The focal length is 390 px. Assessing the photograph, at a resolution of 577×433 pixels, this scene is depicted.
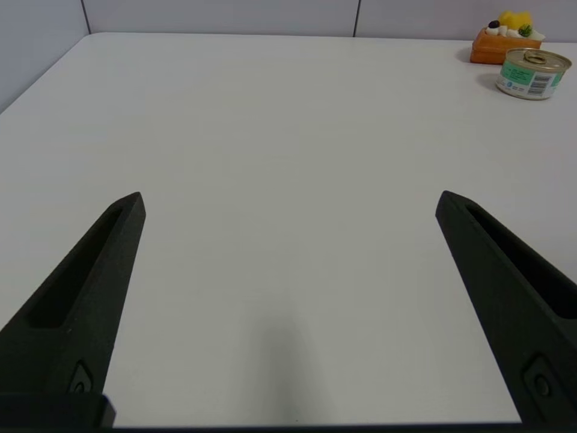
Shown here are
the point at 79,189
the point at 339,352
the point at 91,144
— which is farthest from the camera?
the point at 91,144

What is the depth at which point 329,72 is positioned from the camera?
0.477 metres

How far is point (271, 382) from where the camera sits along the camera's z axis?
0.599 ft

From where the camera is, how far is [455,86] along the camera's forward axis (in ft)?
1.541

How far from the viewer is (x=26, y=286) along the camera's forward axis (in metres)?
0.211

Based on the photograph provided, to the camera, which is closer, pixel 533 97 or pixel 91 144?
pixel 91 144

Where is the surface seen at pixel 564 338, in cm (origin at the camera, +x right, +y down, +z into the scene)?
(4.9, 2.2, 7.2)

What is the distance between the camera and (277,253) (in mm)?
245

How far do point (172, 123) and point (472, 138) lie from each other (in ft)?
0.933

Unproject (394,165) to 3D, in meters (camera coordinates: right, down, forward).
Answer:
(0.088, -0.043, 0.332)

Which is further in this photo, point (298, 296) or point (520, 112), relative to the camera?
point (520, 112)

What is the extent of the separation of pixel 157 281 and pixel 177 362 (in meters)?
0.054

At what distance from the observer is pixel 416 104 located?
1.396ft

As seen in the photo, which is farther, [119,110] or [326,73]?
[326,73]

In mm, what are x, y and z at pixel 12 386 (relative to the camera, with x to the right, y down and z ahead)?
(-44, 27, 58)

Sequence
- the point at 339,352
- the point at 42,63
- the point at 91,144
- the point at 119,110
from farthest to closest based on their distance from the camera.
the point at 42,63 > the point at 119,110 > the point at 91,144 > the point at 339,352

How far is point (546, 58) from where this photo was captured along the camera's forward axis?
1.502 ft

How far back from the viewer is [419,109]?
41.6 cm

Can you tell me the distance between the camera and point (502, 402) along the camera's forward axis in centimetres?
18.5

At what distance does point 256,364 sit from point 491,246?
0.131m

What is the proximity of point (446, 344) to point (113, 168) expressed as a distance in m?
0.264

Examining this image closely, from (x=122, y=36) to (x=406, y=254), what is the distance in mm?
509

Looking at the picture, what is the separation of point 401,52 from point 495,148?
0.825 ft
